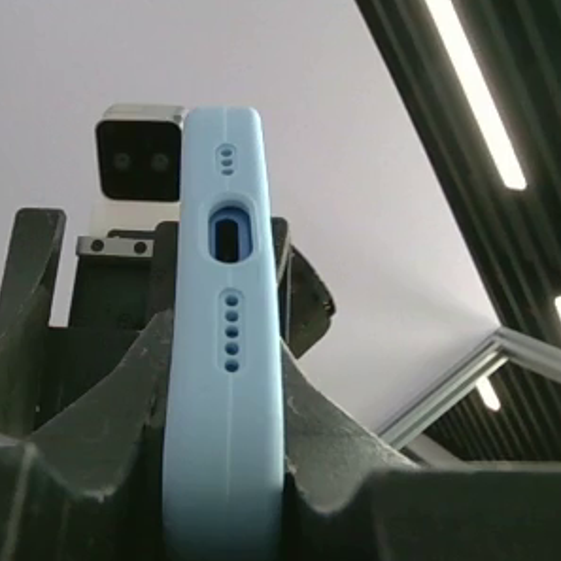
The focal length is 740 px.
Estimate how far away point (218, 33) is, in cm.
84.2
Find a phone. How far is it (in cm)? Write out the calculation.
Position in the image: (223, 437)
Edge pixels: (170, 385), (280, 388)
Size in pixels = sqrt((280 - 170)^2 + (388 - 385)^2) = 110 px
True size: about 1.1 cm
Depth = focal length * true size / size in pixels = 740 * 1.1 / 110 = 7.4 cm
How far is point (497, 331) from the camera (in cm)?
106.7
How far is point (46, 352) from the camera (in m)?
0.314
